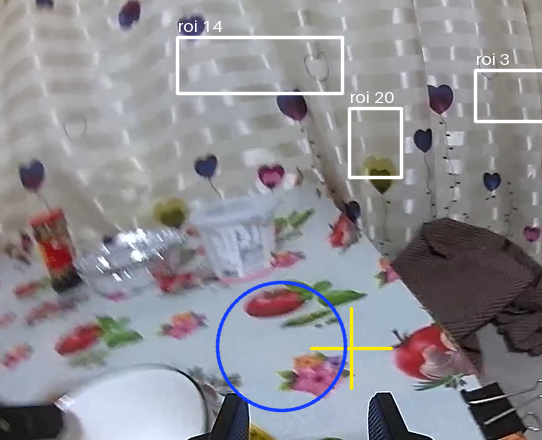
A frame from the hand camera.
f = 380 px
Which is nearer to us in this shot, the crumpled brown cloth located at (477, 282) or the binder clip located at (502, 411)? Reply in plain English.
Looking at the crumpled brown cloth located at (477, 282) and the binder clip located at (502, 411), what sits nearer the lens is the binder clip.

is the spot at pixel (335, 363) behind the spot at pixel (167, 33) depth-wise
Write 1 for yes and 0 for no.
0

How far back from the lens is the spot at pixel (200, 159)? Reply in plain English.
The distance from the camera to the spot at pixel (200, 159) is 704 mm.

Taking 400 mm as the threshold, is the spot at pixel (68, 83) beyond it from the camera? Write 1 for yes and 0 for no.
1

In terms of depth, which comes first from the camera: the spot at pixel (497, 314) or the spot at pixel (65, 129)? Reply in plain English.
Measured from the camera, the closer of the spot at pixel (497, 314) and the spot at pixel (65, 129) is the spot at pixel (497, 314).

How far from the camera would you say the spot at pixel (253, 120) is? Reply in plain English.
The spot at pixel (253, 120) has a depth from the camera of 700 mm.

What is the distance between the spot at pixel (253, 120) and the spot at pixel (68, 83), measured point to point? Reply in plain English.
The estimated distance from the spot at pixel (68, 83) to the spot at pixel (253, 120) is 372 mm.

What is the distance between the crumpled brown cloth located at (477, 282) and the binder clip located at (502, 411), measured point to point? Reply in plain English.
The direct distance between the crumpled brown cloth located at (477, 282) and the binder clip located at (502, 411) works out to 438 mm.

